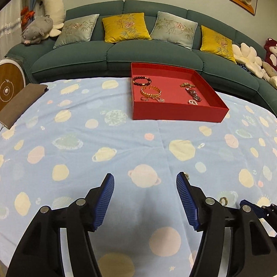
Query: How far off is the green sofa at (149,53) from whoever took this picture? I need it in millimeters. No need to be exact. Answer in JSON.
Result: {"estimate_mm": 768}
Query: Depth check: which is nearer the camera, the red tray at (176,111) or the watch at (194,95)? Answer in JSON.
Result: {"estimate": "red tray"}
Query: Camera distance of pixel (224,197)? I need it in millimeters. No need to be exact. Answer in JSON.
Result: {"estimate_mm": 181}
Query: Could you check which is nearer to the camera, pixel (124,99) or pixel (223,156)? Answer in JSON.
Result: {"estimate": "pixel (223,156)"}
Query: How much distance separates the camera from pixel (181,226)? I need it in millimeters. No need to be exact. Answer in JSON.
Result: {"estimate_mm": 155}
